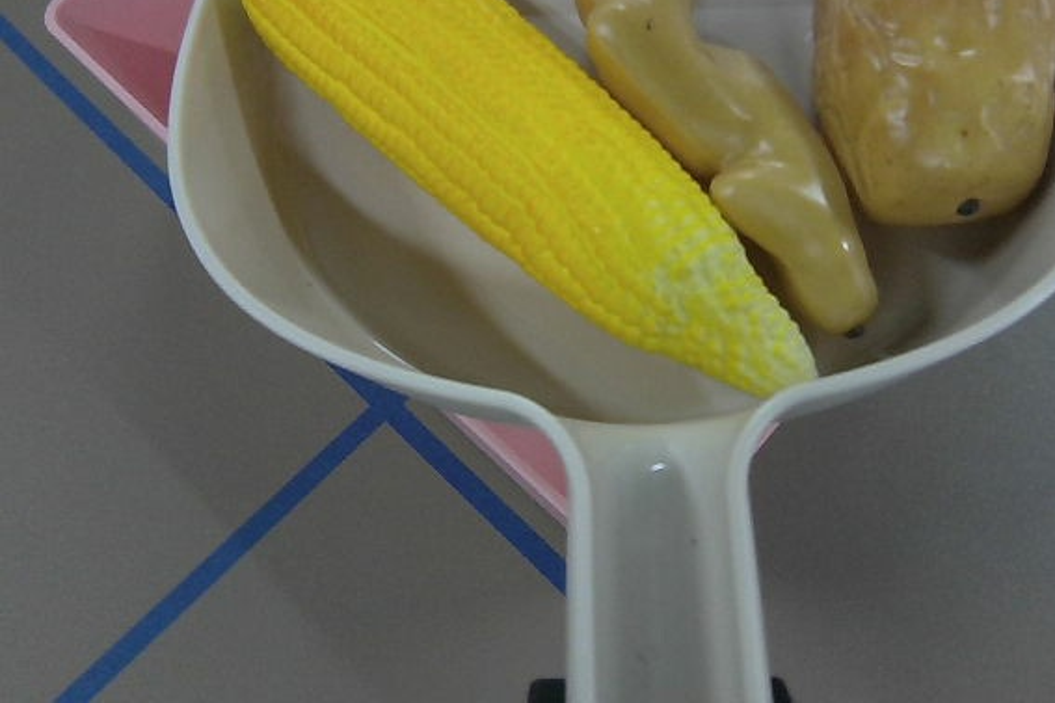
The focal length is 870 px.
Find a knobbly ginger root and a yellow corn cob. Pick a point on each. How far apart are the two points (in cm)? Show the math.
Knobbly ginger root: pixel (735, 127), depth ~ 17.3 cm
Yellow corn cob: pixel (505, 136), depth ~ 16.8 cm
Offset across the image ~ 4.6 cm
Depth offset = 17.3 - 16.8 = 0.5 cm
Straight-line distance = sqrt(offset across the image**2 + depth offset**2) = sqrt(4.6**2 + 0.5**2) = 4.6 cm
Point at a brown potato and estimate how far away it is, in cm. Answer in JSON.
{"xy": [931, 62], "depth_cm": 16.4}
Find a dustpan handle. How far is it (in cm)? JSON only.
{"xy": [661, 555], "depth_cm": 12.6}
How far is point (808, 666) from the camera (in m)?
0.339
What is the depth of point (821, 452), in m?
0.379
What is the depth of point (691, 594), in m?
0.124
